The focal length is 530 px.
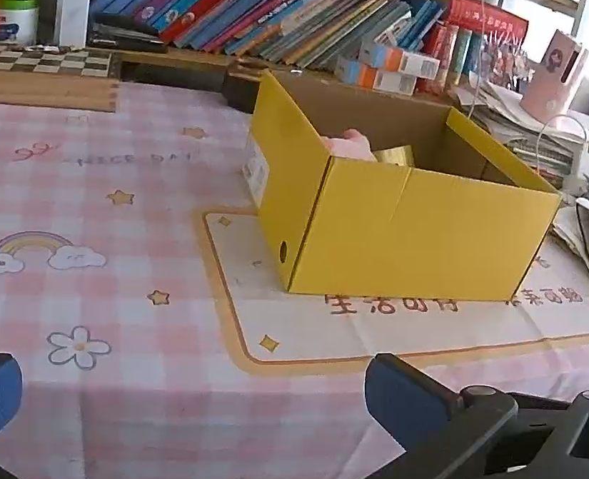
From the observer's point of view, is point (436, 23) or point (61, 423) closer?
point (61, 423)

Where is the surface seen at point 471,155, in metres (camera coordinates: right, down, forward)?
(0.198, -0.090, 0.564)

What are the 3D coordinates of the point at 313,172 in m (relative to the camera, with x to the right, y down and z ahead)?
(0.014, -0.048, 0.385)

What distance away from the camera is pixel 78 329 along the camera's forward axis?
322 millimetres

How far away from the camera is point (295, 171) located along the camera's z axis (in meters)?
0.419

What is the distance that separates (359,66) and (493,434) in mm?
884

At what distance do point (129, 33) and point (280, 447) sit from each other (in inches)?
26.61

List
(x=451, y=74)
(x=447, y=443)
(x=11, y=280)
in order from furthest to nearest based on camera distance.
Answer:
(x=451, y=74) → (x=11, y=280) → (x=447, y=443)

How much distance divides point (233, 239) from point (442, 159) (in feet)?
0.956

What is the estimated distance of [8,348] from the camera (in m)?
0.287

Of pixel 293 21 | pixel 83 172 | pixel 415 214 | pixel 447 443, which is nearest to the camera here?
pixel 447 443

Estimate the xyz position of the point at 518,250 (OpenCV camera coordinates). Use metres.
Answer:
(0.207, 0.010, 0.459)

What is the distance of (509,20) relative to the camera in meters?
1.002

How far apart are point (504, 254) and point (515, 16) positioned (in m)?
0.786

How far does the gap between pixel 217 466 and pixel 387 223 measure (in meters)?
0.213

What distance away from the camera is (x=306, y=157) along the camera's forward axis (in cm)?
40.0

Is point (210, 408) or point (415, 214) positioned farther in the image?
point (415, 214)

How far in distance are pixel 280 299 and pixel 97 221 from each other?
0.168 meters

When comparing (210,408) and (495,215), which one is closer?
(210,408)

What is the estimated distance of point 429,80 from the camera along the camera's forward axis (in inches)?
38.35

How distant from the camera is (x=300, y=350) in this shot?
36.6cm

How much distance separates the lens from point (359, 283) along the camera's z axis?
426 mm

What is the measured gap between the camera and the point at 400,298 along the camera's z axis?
1.473ft
